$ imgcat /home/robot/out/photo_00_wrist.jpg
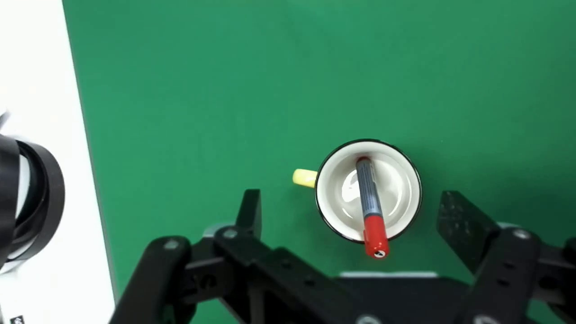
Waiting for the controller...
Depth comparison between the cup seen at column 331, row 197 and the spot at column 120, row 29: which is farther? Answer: The spot at column 120, row 29.
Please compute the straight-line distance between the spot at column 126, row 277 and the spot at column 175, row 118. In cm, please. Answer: 23.0 cm.
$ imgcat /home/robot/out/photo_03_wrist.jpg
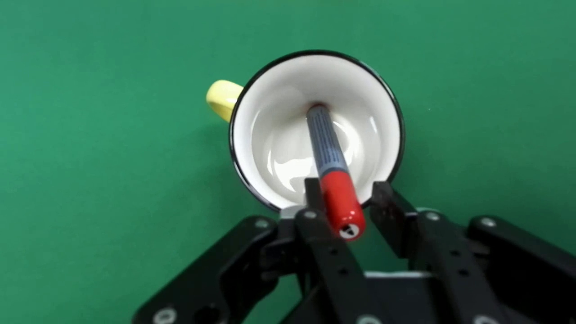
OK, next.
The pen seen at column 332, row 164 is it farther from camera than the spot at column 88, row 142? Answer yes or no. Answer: No.
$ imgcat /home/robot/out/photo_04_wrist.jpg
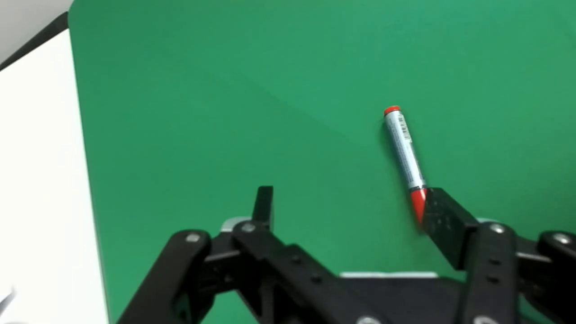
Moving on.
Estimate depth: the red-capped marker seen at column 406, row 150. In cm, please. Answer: 33.2 cm.
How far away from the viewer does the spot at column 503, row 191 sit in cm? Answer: 30.0 cm.
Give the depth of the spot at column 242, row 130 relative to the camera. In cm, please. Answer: 41.3 cm.
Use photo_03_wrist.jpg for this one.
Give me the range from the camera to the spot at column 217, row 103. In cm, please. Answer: 20.3 cm.
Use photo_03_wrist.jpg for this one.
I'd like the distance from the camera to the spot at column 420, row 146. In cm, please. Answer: 25.6 cm.
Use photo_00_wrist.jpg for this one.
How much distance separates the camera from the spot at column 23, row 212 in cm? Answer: 47.4 cm.
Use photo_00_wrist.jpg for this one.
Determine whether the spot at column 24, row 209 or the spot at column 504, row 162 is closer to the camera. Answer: The spot at column 504, row 162.
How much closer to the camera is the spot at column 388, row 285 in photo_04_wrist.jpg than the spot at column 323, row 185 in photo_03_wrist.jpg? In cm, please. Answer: 7.2 cm.
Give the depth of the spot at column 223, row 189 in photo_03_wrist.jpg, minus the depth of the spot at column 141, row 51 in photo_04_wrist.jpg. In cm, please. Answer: -25.6 cm.
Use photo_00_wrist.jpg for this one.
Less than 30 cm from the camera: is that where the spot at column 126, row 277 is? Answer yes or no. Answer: No.
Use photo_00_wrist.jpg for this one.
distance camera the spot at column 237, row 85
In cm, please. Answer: 44.1 cm.
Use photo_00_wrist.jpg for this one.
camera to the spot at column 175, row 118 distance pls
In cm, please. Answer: 46.4 cm.
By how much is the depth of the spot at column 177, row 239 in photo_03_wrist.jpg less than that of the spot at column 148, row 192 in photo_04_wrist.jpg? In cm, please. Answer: 17.6 cm.
